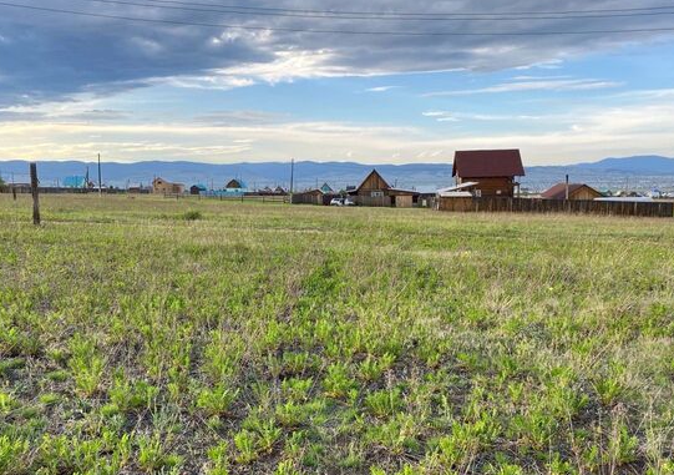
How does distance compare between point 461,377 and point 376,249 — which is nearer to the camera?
point 461,377

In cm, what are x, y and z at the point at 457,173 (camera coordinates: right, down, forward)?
(1623, -850, 6929)

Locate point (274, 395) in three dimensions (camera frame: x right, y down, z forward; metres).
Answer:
(-0.55, 1.41, 4.62)

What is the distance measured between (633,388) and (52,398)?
5.18 metres

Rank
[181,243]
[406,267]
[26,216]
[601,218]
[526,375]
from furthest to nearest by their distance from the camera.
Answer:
[601,218] → [26,216] → [181,243] → [406,267] → [526,375]

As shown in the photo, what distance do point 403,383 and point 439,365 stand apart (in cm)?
71

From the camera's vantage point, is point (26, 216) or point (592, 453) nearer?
point (592, 453)

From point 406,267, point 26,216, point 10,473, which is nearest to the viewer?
point 10,473

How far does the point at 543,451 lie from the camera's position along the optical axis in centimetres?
375

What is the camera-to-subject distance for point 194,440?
3.90m

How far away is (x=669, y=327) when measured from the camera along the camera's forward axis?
6.94m

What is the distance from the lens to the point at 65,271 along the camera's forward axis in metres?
9.76

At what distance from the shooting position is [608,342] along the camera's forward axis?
609 cm

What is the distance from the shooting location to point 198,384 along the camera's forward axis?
4.80 meters

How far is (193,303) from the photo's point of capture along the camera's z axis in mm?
7623

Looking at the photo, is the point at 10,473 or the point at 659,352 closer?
the point at 10,473

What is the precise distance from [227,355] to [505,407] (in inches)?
110

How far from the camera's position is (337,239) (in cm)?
1718

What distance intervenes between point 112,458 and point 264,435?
3.35 ft

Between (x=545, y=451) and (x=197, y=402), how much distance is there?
9.14ft

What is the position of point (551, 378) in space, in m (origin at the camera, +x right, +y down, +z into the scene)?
(2.07, 1.36, 4.92)

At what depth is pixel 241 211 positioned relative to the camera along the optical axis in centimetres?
4004

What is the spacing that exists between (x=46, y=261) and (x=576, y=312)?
9.99 metres
